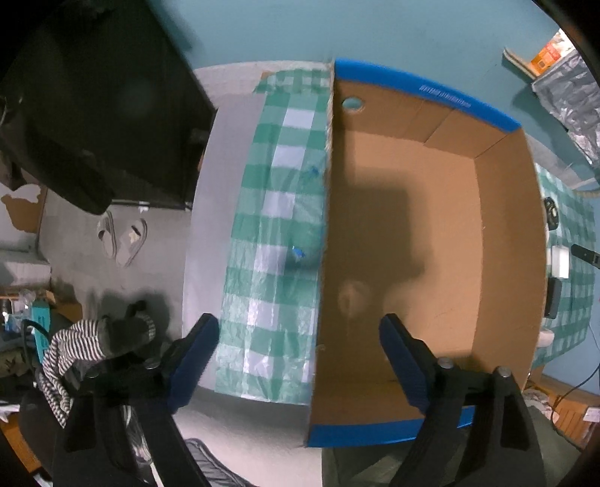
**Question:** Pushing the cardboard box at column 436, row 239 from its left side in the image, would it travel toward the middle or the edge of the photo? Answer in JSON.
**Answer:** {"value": "the edge"}

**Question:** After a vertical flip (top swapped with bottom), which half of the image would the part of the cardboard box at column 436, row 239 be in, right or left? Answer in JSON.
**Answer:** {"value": "right"}

